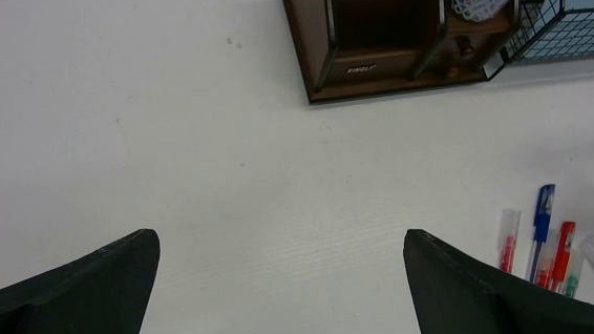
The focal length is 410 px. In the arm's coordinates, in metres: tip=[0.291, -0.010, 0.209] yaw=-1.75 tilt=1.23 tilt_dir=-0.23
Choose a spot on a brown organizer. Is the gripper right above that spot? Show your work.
Brown organizer: at (375, 29)
Where the gripper would land: (253, 296)
Gap right in the image ≈ 0.107 m
Gap up in the image ≈ 0.247 m
Image right, in the arm's axes = (cos(yaw), sin(yaw)) = (cos(-1.75), sin(-1.75)) = (-0.178, -0.984)
Image up, in the arm's axes = (-sin(yaw), cos(yaw)) = (0.984, -0.178)
Move = gap right × image right + gap up × image up = 0.107 × (-0.178, -0.984) + 0.247 × (0.984, -0.178) = (0.224, -0.149) m
New position = tip + move = (0.291, -0.010) + (0.224, -0.149) = (0.515, -0.159) m
Length of the move = √(0.224² + (-0.149)²) = 0.269 m
Lined up (within 0.02 m)? 0.269 ≥ 0.02, so no
